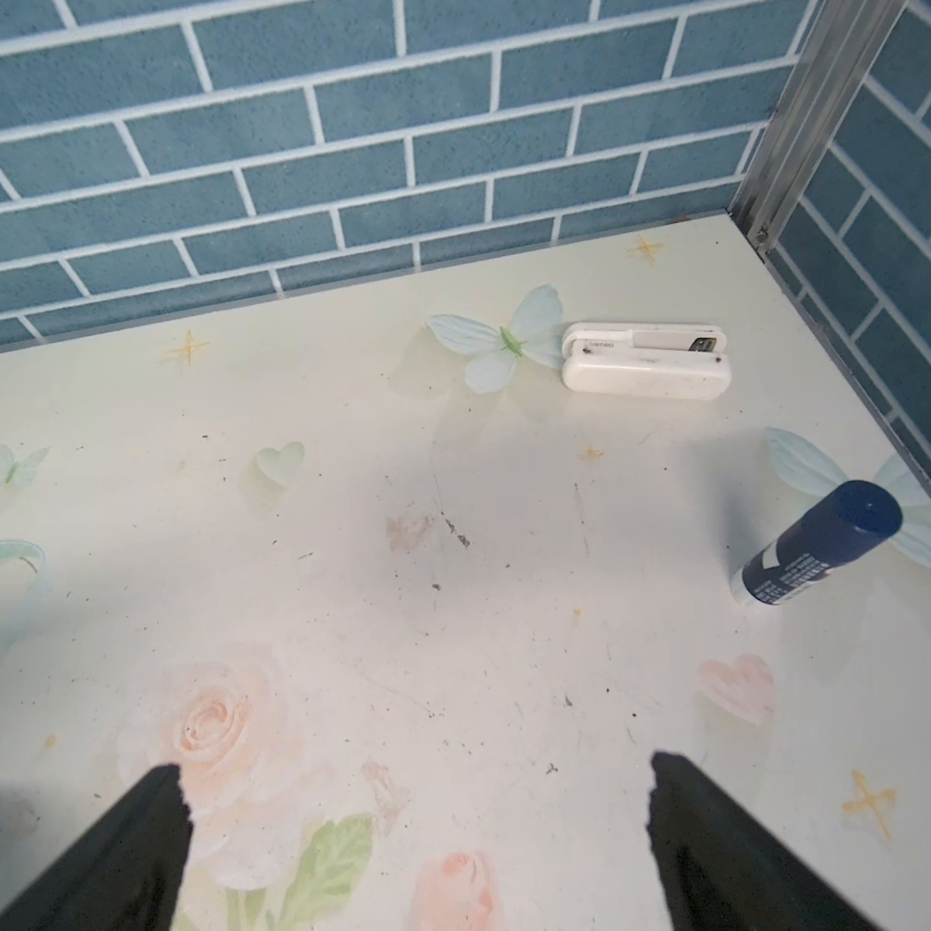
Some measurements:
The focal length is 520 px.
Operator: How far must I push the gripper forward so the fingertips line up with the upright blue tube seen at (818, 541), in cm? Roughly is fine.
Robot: roughly 14 cm
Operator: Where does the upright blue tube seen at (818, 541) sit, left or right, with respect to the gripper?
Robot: right
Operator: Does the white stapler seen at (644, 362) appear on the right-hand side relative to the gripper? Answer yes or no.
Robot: yes
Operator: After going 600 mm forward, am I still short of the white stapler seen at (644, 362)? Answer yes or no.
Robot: no
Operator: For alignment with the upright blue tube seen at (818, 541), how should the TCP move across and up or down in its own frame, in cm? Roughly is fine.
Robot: 18 cm to the right, then 4 cm down
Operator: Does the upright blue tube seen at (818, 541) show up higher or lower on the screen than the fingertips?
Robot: higher
